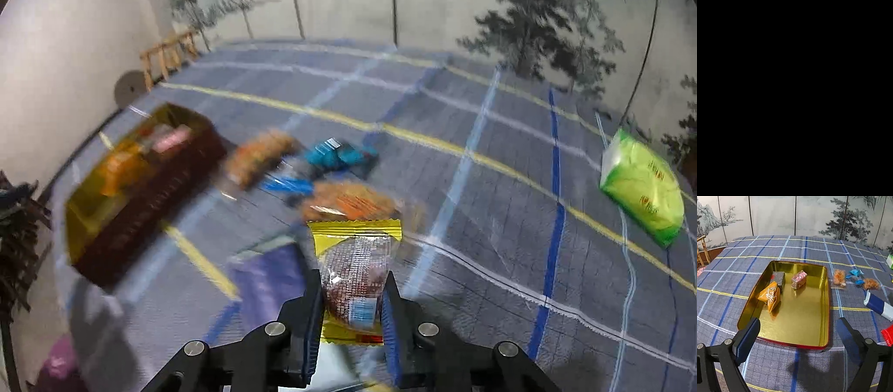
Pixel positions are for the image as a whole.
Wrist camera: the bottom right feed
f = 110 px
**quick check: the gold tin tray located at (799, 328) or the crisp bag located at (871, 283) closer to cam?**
Looks like the gold tin tray.

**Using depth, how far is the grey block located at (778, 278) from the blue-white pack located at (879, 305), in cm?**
Roughly 31.3 centimeters.

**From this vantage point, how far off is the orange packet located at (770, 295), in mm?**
That's 251 millimeters.

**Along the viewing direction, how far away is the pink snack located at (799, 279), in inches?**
Its depth is about 11.9 inches.

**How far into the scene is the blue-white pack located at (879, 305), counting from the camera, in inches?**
About 10.5 inches.

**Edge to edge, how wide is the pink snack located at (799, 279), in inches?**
Looks like 1.6 inches.

